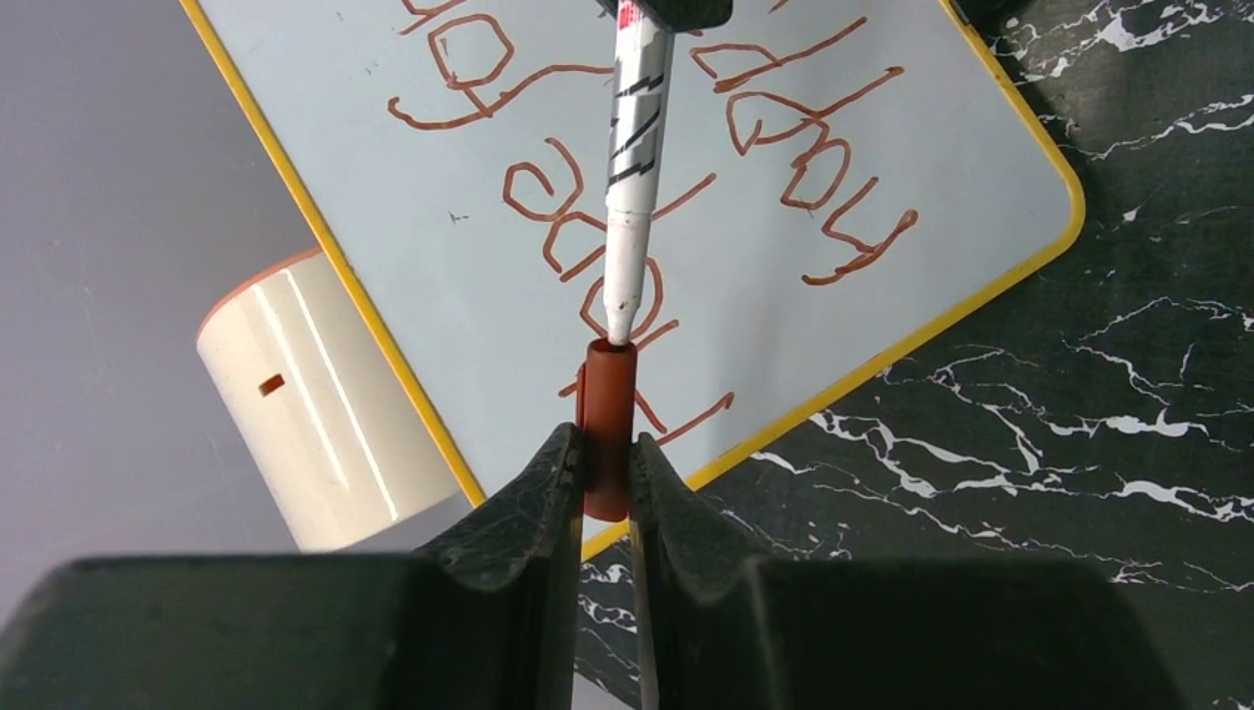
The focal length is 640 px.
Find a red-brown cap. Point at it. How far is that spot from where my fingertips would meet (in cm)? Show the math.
Where the fingertips would meet: pixel (605, 437), depth ≈ 14.9 cm
Red-brown cap: pixel (607, 423), depth ≈ 13.3 cm
Forward = object depth − fingertip depth = 13.3 − 14.9 = -1.6 cm
Right of the fingertips ≈ 0.1 cm
Down from the fingertips ≈ -0.5 cm
Distance = √(forward² + right² + down²) = √((-1.6)² + 0.1² + (-0.5)²) = 1.7 cm
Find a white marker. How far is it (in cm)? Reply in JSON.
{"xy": [632, 178], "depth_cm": 11.7}
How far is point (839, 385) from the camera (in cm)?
24.8
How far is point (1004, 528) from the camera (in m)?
0.351
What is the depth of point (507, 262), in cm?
24.7
